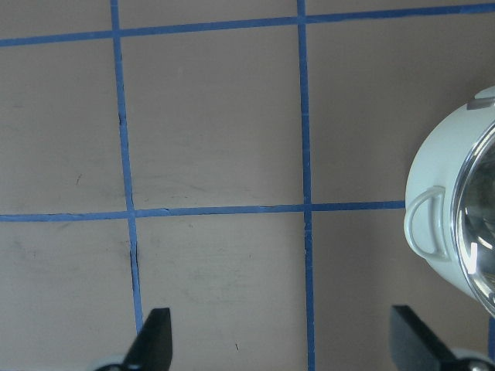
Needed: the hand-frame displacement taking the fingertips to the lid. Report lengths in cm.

right by 25.3 centimetres / up by 3.7 centimetres / forward by 25.4 centimetres

